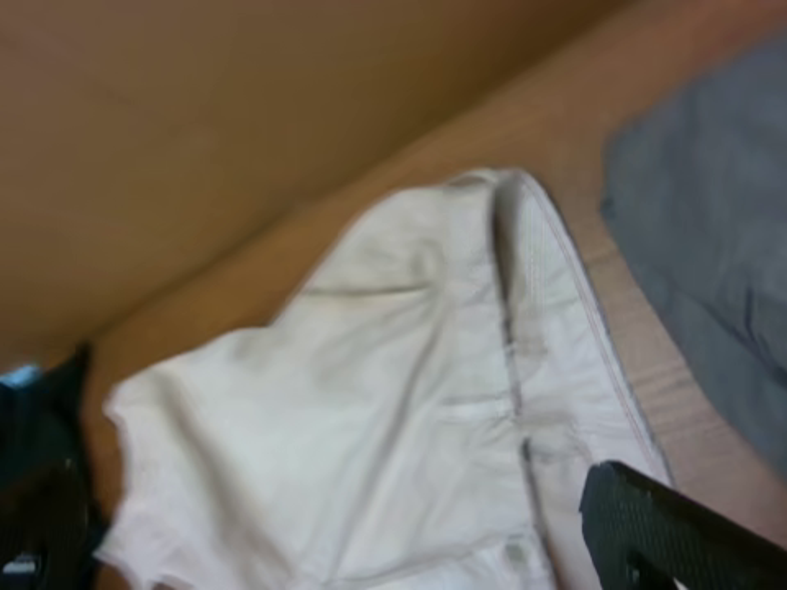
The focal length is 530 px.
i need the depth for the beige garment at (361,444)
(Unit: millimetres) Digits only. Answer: 455
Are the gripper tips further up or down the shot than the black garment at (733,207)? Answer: down
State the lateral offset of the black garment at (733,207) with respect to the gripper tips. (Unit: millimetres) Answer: right: 199
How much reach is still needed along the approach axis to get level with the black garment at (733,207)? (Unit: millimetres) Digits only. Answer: 187
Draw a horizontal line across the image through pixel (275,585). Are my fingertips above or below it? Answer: above
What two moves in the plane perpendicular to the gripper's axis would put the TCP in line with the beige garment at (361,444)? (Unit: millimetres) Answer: right: 22 and down: 236
